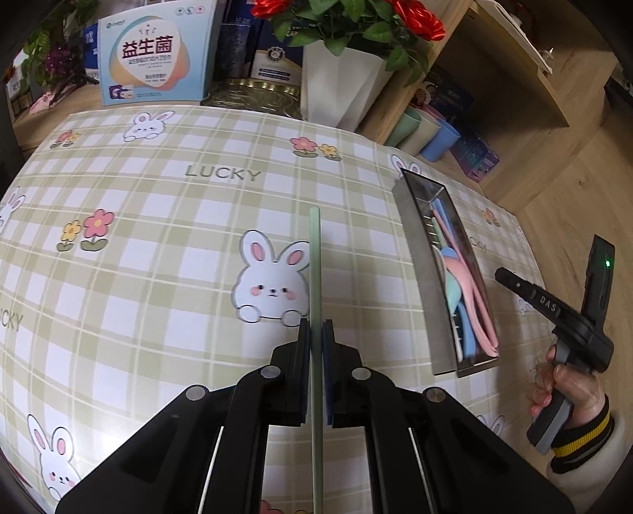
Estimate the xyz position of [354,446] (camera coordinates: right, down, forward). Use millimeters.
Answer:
(35, 160, 165)

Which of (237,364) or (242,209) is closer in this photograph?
(237,364)

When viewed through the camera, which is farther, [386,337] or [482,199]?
[482,199]

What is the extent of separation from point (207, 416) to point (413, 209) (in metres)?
0.303

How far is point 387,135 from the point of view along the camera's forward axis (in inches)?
15.43

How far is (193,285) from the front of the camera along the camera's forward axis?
19.4 centimetres

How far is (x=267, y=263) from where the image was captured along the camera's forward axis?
22.7 cm

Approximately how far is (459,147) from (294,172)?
61.1cm

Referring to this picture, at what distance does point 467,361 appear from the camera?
234mm

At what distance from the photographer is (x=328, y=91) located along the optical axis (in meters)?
0.338

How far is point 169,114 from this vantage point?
29.8 cm

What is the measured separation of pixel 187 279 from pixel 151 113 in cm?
33.4

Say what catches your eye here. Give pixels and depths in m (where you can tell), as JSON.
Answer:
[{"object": "thin pale green stick", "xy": [314, 256]}, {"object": "printed box", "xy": [154, 54]}, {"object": "steel tray", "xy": [415, 253], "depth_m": 0.285}]

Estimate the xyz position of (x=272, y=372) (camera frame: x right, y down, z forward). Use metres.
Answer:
(-0.015, 0.039, 0.079)

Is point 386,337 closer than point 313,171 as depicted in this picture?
Yes

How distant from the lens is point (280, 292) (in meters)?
0.218

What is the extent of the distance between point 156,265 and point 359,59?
1.249ft

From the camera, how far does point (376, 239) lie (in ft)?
0.943
